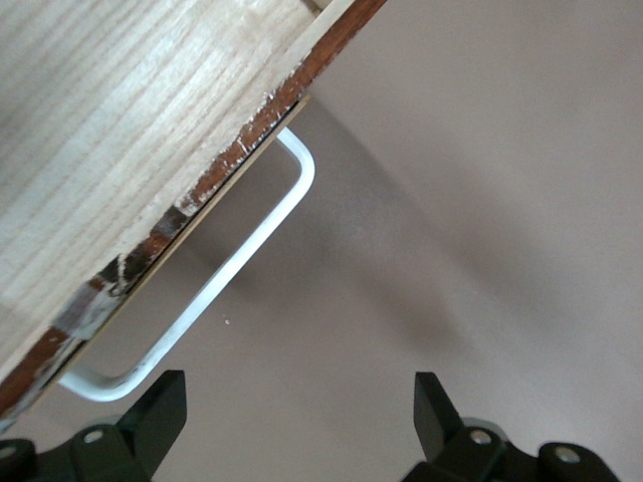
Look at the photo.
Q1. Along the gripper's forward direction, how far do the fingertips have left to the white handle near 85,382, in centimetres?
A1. 2.0

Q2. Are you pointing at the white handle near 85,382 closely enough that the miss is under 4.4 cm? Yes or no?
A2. No.

